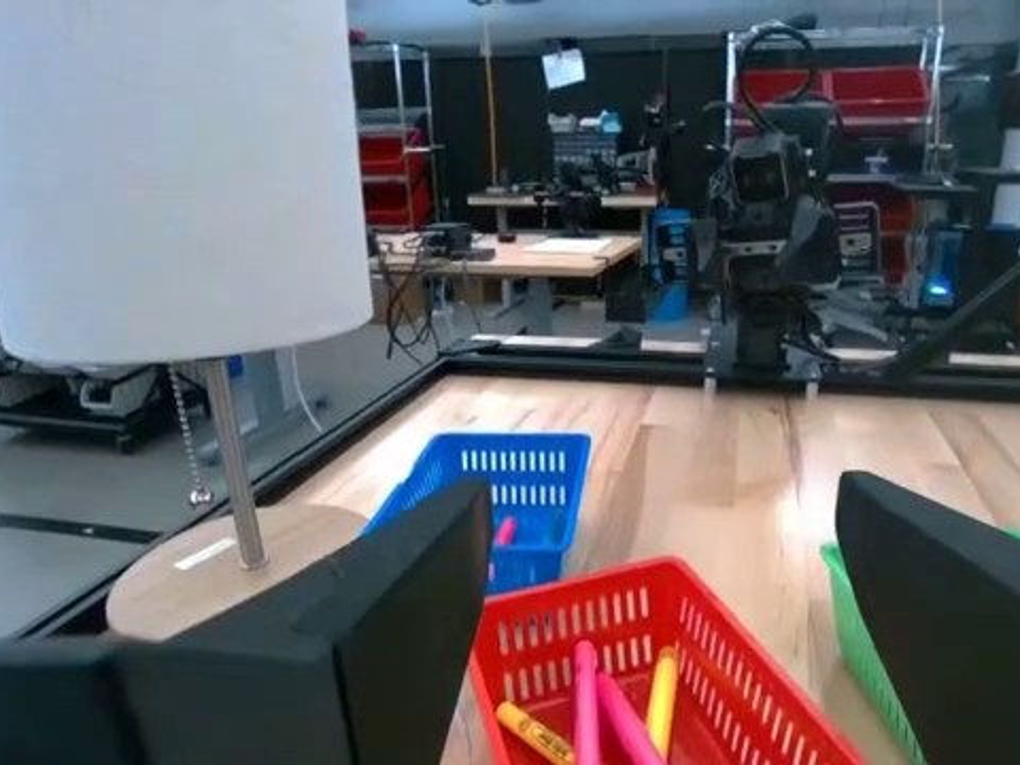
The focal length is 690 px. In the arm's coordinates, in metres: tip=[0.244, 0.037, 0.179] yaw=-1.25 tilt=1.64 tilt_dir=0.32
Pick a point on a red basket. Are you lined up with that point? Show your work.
Red basket: pixel (642, 606)
Going straight down, the gripper lands: below the picture
Offset right in the picture: about 0.007 m
Offset up in the picture: about 0.196 m
Picture right, in the arm's axes = (cos(yaw), sin(yaw)) = (cos(-1.25), sin(-1.25)) = (0.315, -0.949)
Picture up, in the arm's axes = (-sin(yaw), cos(yaw)) = (0.949, 0.315)
Move = offset right * picture right + offset up * picture up = 0.007 * (0.315, -0.949) + 0.196 * (0.949, 0.315) = (0.188, 0.055) m
Goal = tip + move = (0.244, 0.037) + (0.188, 0.055) = (0.432, 0.092) m
Length of the move = sqrt(0.188^2 + 0.055^2) = 0.196 m
Lined up (within 0.02 m)? 0.196 >= 0.02, so no
